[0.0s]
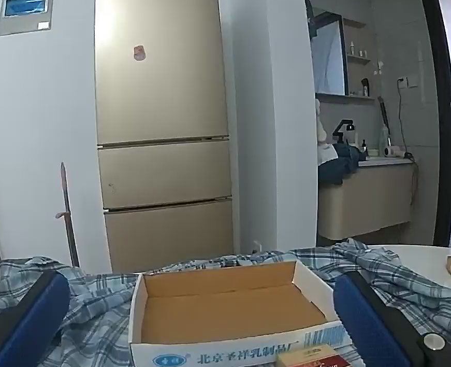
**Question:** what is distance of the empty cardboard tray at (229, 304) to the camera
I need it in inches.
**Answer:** 16.7

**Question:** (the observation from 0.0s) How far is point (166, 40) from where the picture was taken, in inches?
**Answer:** 45.5

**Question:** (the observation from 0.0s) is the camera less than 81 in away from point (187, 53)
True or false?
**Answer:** True.

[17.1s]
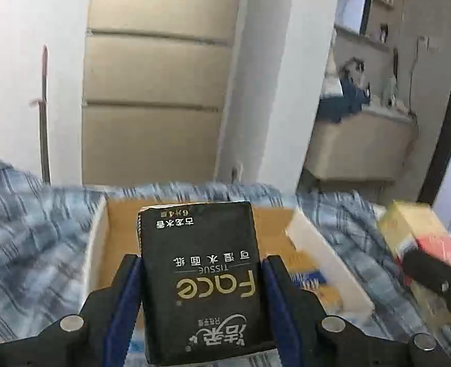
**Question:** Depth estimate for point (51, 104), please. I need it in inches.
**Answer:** 53.8

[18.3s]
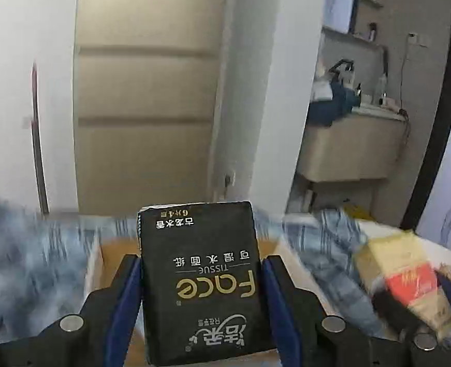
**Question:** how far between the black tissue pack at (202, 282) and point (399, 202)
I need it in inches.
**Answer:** 90.2

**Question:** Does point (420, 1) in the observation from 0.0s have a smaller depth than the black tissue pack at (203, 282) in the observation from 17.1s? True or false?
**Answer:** False.

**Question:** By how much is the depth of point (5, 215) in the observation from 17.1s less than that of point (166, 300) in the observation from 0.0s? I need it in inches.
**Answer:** 5.2

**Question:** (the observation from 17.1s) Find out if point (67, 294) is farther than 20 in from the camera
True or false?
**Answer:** False.

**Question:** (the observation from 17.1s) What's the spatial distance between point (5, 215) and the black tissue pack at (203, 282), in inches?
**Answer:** 12.4

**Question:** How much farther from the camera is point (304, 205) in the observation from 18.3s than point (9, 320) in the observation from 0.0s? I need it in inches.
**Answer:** 83.9

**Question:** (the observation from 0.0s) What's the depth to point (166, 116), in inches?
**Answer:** 47.1

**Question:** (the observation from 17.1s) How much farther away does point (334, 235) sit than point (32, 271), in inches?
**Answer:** 6.3

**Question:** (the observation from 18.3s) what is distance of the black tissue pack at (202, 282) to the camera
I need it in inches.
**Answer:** 4.3

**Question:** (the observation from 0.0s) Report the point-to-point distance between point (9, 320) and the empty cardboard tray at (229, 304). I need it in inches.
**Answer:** 15.2

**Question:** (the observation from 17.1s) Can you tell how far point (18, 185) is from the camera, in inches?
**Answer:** 14.6

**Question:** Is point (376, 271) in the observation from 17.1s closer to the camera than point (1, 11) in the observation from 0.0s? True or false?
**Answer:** True.

